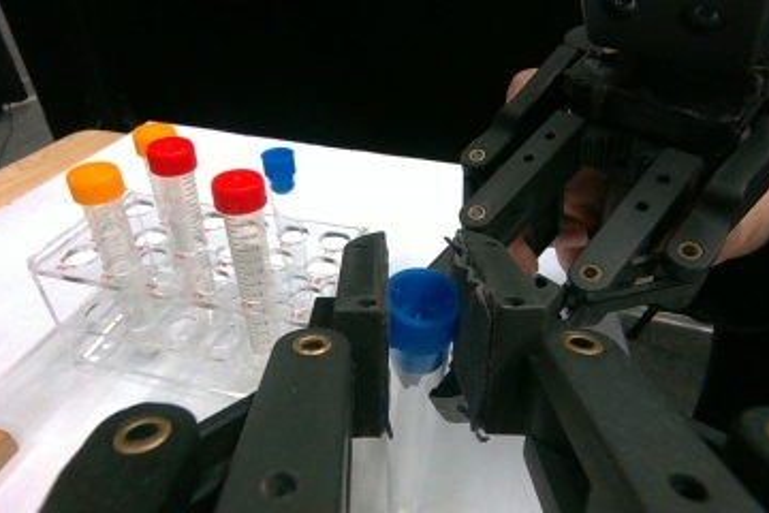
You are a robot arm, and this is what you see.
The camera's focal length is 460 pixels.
To grab the red cap @ (238, 184), should the gripper move toward the right or left side of the image?
=> Left
Of the statements the blue cap @ (421, 287) is nearer or the red cap @ (238, 184) is nearer, regarding closeness to the lens, which one holds?
=> The blue cap is nearer
A rope from the camera is just long enough to reach the red cap @ (238, 184). Would it reach the blue cap @ (421, 287) too?
=> Yes
Measured horizontally, which is nearer the left border of the photo: the blue cap @ (421, 287) or the red cap @ (238, 184)?
=> The red cap
